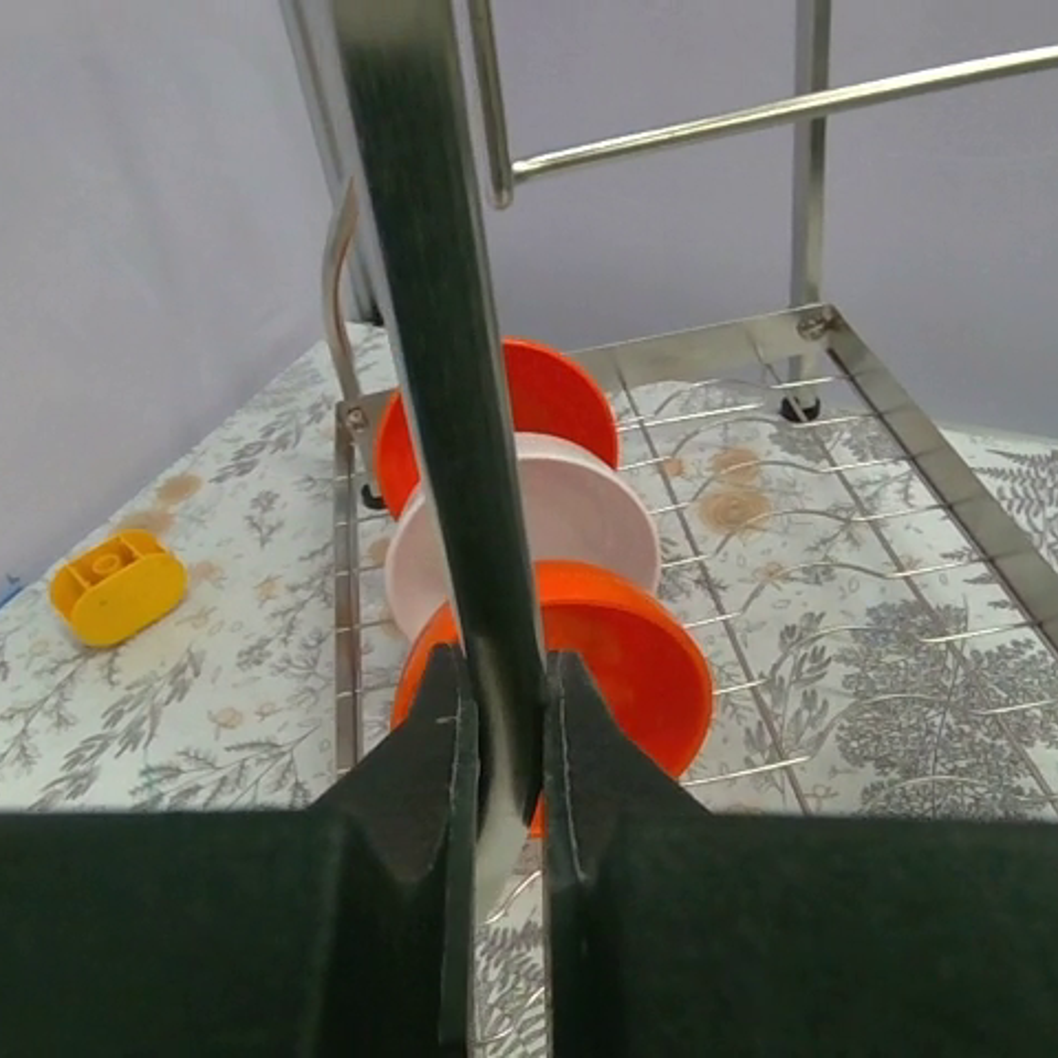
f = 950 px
Query: What is the position of the yellow-orange clip in m, measured from the camera along the axes x right, y down, z forward?
Result: -0.216, 0.024, 0.489
